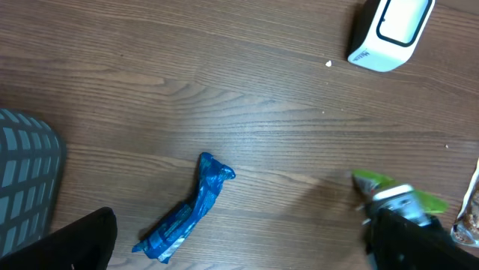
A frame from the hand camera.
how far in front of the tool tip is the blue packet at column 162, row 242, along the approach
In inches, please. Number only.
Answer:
6.7
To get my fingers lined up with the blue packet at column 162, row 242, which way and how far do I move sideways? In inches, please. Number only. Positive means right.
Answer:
-4.4
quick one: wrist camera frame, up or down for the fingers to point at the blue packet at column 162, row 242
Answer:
down
